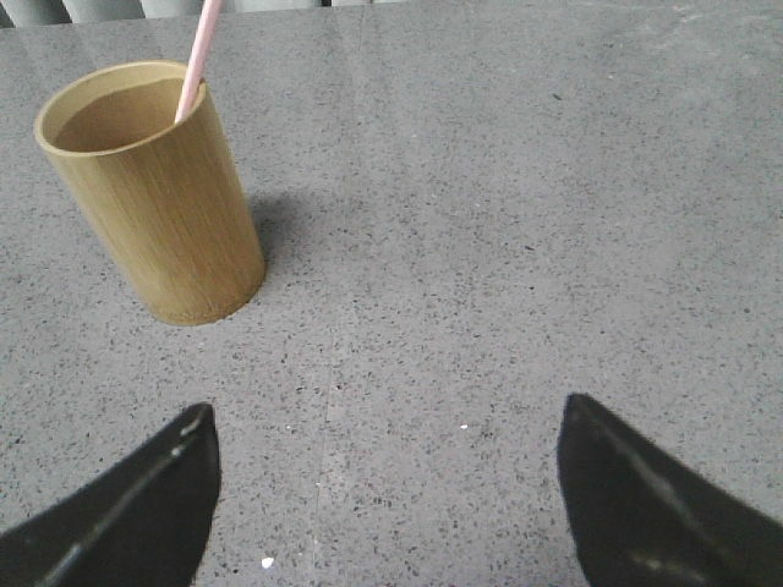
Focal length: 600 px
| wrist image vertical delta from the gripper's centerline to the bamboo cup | 1.4 centimetres up |
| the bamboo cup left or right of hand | left |
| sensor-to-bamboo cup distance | 27.9 centimetres |
